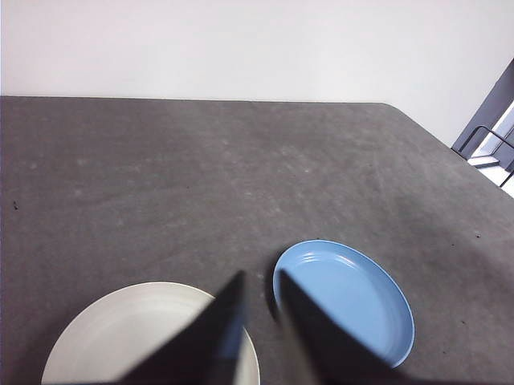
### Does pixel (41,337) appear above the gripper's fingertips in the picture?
no

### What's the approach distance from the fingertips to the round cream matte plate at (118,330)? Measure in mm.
approximately 212 millimeters

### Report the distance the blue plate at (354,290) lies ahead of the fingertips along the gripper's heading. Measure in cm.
approximately 34.0 centimeters

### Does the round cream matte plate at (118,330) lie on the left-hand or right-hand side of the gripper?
left

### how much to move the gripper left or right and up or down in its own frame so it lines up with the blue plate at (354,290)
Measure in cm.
right 13.1 centimeters / down 24.7 centimeters

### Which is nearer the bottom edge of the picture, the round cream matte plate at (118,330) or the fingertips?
the round cream matte plate at (118,330)

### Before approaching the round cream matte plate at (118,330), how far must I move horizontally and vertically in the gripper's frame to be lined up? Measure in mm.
left 156 millimeters / down 206 millimeters

